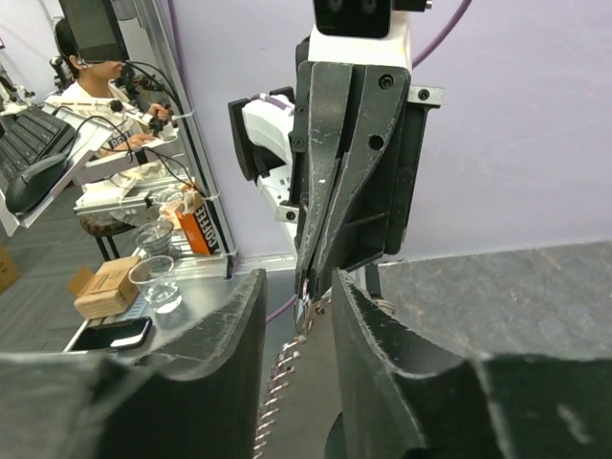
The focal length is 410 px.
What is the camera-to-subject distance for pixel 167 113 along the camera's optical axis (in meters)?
0.77

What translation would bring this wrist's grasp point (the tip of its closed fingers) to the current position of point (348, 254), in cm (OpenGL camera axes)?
(2.4, 0.5, -6.1)

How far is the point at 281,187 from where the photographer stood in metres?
0.59

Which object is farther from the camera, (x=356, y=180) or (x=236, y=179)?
(x=236, y=179)

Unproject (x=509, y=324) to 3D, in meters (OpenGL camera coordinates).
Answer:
(0.327, -0.153, -0.661)

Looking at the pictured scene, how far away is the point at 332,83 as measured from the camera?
21.2cm

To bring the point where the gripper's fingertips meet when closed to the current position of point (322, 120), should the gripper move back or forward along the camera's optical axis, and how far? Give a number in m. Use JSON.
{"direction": "forward", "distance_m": 0.060}

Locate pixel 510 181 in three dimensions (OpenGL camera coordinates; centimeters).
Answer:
(40.2, 9.6, -81.0)

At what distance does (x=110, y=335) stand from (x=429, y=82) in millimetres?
761

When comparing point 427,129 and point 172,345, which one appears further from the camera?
point 427,129

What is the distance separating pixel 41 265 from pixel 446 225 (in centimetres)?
284.5

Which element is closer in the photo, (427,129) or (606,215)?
(427,129)

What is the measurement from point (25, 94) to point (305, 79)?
442.8 centimetres

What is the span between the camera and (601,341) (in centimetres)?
60.3

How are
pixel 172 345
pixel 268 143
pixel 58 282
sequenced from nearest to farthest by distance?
1. pixel 172 345
2. pixel 268 143
3. pixel 58 282

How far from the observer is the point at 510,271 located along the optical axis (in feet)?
2.52

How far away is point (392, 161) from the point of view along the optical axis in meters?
0.22

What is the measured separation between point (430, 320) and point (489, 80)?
42.7 cm

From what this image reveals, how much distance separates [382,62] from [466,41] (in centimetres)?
56.3

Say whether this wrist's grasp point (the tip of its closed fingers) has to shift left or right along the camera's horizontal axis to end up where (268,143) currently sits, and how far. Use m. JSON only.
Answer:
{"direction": "left", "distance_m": 0.045}

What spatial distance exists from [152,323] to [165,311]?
0.03 meters

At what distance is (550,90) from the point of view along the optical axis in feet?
2.34

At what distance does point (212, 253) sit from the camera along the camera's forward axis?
38.86 inches

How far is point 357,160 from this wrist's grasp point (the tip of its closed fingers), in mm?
74

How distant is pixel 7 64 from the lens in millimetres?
3856

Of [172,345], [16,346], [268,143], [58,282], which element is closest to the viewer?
[172,345]

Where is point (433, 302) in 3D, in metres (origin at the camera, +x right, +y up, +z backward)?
(0.227, -0.130, -0.733)
